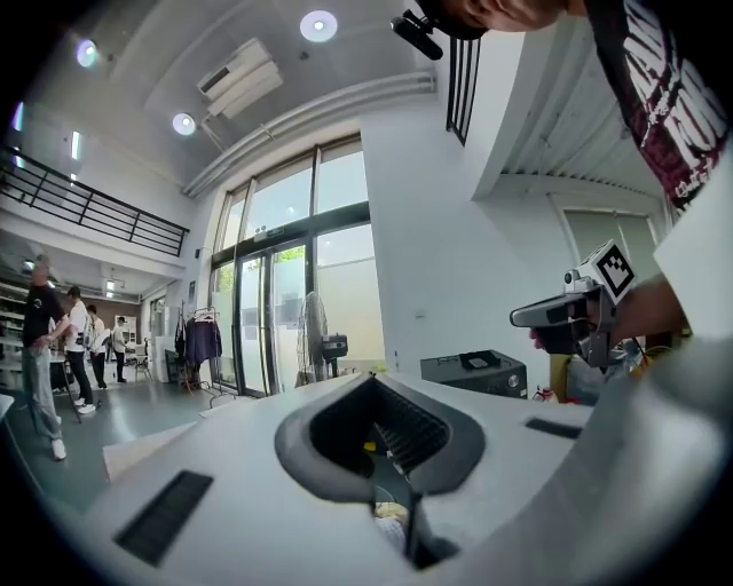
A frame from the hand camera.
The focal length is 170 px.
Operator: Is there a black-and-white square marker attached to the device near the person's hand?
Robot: Yes, a black-and-white square marker is attached to the device.
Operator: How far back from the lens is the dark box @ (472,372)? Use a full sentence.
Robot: Judging by eye, the dark box @ (472,372) is 0.82 m from the camera.
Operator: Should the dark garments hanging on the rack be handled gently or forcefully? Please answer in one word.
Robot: Gently
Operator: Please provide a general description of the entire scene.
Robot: The photo shows a bright, high-ceilinged indoor space with pale walls, tall glass doors and a railed upper level, viewed through a wide-angle lens. Several people are standing on the left, and a clothes rack and a standing fan are near the doors. On the right, a person in a dark printed shirt is close to the camera, with a hand-held device nearby.
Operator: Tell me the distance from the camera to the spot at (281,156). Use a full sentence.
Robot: Measured from the camera, the spot at (281,156) is 2.75 m away.
